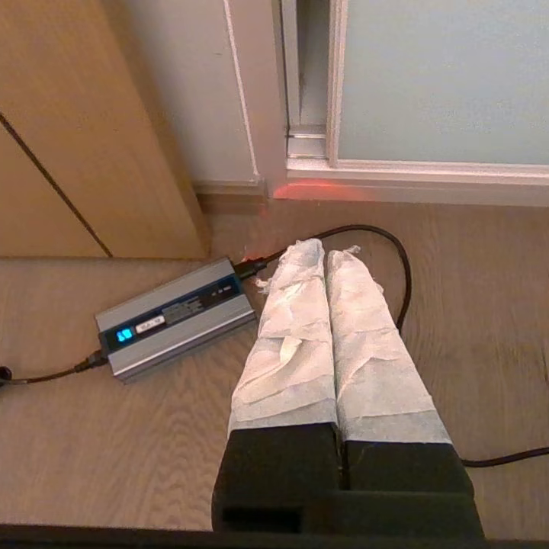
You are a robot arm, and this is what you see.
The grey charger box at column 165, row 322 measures 11 centimeters across.
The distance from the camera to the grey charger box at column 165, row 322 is 74 centimeters.
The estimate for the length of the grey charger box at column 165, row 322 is 22 centimeters.
